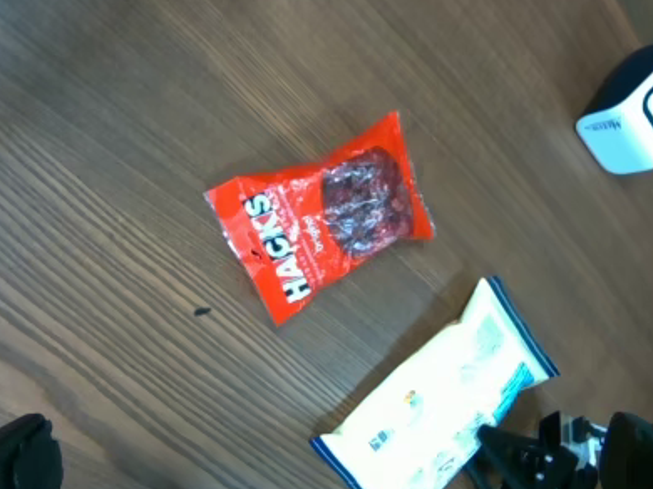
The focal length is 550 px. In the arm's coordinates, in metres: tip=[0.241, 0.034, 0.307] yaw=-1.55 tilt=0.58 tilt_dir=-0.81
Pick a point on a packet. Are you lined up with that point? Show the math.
Packet: at (308, 216)
Spot straight below the gripper: (131, 264)
Offset right in the image ≈ 0.124 m
Offset up in the image ≈ 0.034 m
Image right, in the arm's axes = (cos(yaw), sin(yaw)) = (cos(-1.55), sin(-1.55)) = (0.021, -1.000)
Image up, in the arm's axes = (-sin(yaw), cos(yaw)) = (1.000, 0.021)
Move = offset right × image right + offset up × image up = 0.124 × (0.021, -1.000) + 0.034 × (1.000, 0.021) = (0.037, -0.123) m
Goal = tip + move = (0.241, 0.034) + (0.037, -0.123) = (0.278, -0.089) m
Length of the move = √(0.037² + (-0.123)²) = 0.128 m
Lined up (within 0.02 m)? 0.128 ≥ 0.02, so no
